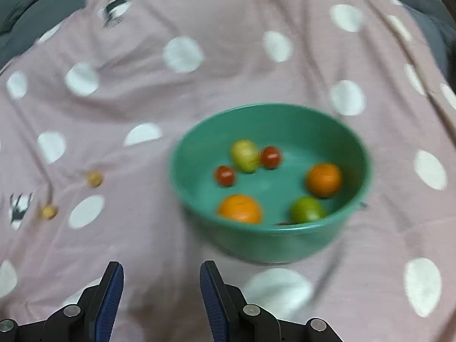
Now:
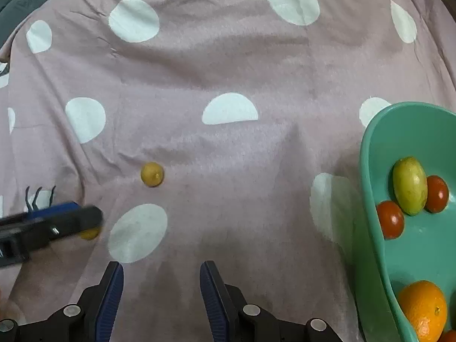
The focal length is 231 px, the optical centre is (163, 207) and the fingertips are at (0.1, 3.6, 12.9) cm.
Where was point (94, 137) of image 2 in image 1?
[58, 158]
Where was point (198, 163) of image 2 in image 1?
[122, 169]
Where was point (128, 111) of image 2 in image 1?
[80, 140]
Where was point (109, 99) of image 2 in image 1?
[67, 132]
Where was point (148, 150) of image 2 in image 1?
[92, 164]
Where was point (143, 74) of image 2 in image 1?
[88, 115]
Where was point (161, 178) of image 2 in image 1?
[100, 181]
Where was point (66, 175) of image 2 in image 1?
[39, 185]
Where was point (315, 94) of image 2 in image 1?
[199, 116]
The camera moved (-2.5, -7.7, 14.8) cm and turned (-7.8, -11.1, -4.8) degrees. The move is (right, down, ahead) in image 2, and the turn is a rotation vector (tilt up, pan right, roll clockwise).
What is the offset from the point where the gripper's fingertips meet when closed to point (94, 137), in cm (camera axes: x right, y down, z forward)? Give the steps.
In image 1: (58, 158)
Lens distortion: too large to triangulate
Estimated depth ~ 28.8 cm
Right of the camera ~ -9.1 cm
Down from the camera ~ -9.2 cm
Offset = (right, down, depth) - fingertips = (-9.1, -9.2, 28.8) - (0.1, 3.6, 12.9) = (-9.2, -12.8, 15.9) cm
Would closing now pinch that exact spot? no
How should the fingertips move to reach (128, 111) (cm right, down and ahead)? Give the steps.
In image 1: (80, 140)
Lens distortion: small
With the camera's turn undone = (80, 140) rotated by (7.8, 11.1, 4.8) degrees = (132, 103)
Disparity in y = 103 - 111 = -8 px, too small to triangulate
Estimated depth ~ 28.6 cm
Right of the camera ~ -4.6 cm
Down from the camera ~ -12.7 cm
Offset = (right, down, depth) - fingertips = (-4.6, -12.7, 28.6) - (0.1, 3.6, 12.9) = (-4.7, -16.3, 15.7) cm
Would closing now pinch that exact spot? no
